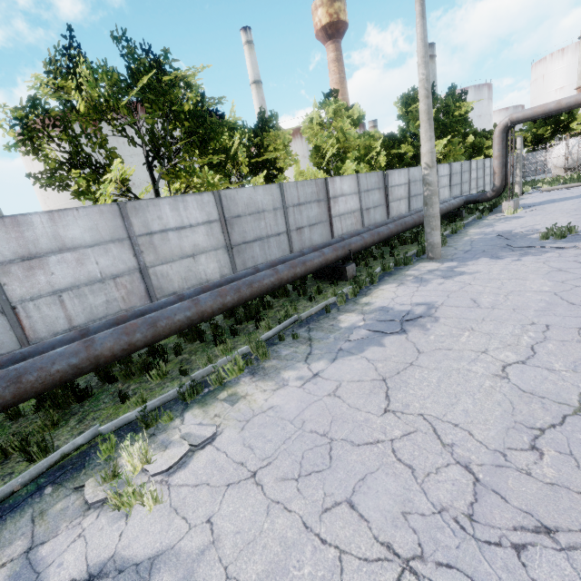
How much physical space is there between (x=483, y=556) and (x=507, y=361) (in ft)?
9.58

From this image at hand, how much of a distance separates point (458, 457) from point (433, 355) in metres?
2.05

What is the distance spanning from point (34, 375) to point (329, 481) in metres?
4.53

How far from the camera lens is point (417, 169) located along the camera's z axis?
20312 millimetres

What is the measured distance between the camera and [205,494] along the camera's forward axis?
3.18 meters

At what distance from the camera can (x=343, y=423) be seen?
149 inches

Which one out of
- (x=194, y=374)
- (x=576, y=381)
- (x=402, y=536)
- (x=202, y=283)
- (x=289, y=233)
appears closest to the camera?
(x=402, y=536)

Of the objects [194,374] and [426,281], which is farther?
[426,281]

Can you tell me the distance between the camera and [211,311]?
6391 millimetres

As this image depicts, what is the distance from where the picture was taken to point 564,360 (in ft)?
13.5

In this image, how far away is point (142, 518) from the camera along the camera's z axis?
304 cm

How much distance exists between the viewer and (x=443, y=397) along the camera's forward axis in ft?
12.8

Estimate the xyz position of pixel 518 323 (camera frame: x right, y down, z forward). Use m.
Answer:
(4.16, 0.60, 5.30)

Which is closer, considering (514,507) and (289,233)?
(514,507)

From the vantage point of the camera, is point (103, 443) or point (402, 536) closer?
point (402, 536)

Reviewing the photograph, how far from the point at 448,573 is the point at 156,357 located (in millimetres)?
6490

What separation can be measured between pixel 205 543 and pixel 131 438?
7.17 feet

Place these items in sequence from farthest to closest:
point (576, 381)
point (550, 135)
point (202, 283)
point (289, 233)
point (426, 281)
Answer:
point (550, 135)
point (289, 233)
point (202, 283)
point (426, 281)
point (576, 381)

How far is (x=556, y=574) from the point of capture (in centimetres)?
205

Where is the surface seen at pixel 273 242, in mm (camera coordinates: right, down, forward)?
(-660, -1873, 11414)

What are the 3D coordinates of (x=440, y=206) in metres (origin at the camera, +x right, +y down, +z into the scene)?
(8.25, -4.61, 15.95)

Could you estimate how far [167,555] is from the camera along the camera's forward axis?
2656mm

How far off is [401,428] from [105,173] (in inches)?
475
